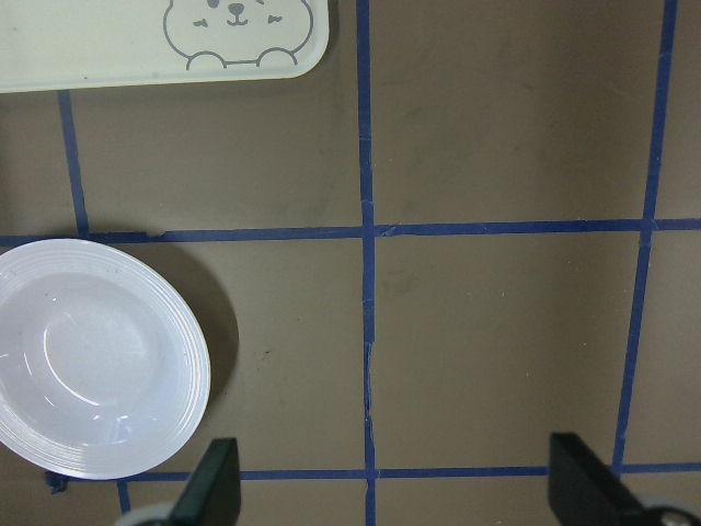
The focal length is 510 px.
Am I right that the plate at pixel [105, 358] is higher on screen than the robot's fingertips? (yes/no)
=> Yes.
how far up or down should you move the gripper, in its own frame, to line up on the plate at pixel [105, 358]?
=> Down: 56 mm.
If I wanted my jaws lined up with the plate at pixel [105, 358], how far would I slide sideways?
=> Left: 237 mm.
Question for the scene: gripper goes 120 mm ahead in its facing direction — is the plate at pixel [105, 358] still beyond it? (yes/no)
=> Yes.
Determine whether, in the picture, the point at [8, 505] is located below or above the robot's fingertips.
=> Below.
